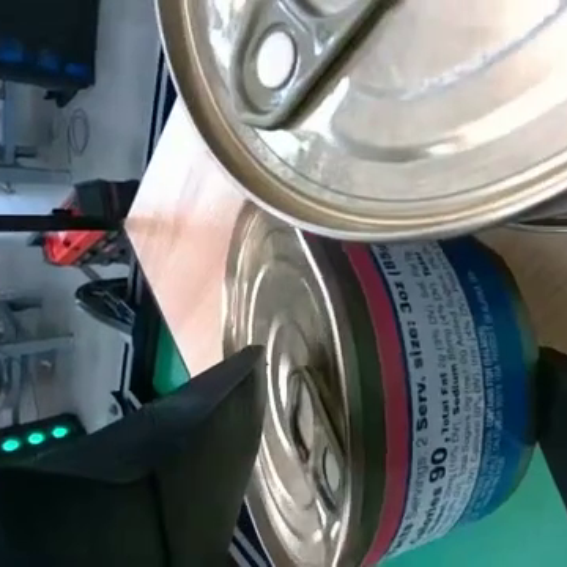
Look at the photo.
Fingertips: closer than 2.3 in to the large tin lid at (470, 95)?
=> No.
